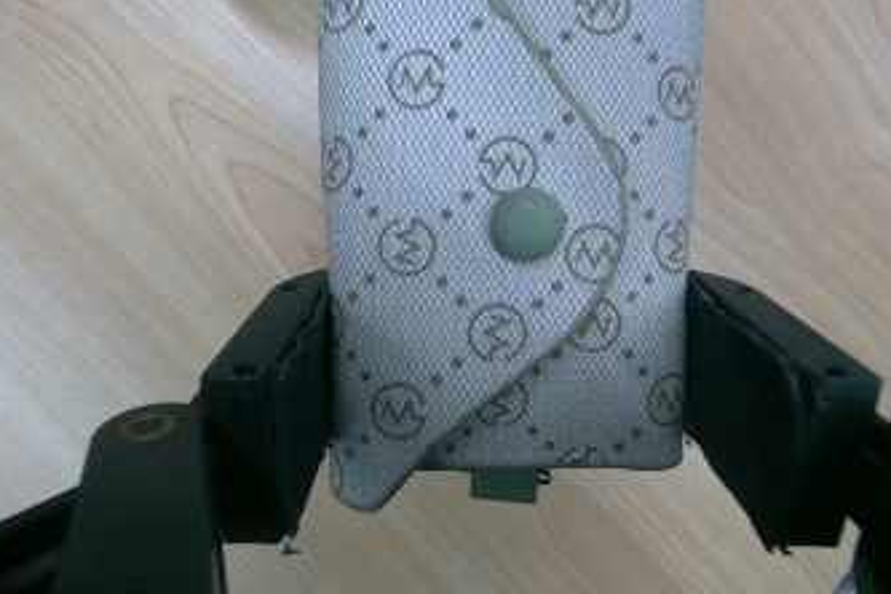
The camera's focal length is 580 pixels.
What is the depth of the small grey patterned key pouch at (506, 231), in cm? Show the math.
Real size: about 5.0 cm
Opposite edges: (327, 231), (688, 231)
Size in pixels = 688 - 327 = 361 px
Distance = focal length * real size / size in pixels = 580 * 5.0 / 361 = 8.0 cm
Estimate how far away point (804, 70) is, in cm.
22.2
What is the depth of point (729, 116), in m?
0.218
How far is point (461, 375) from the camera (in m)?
0.077
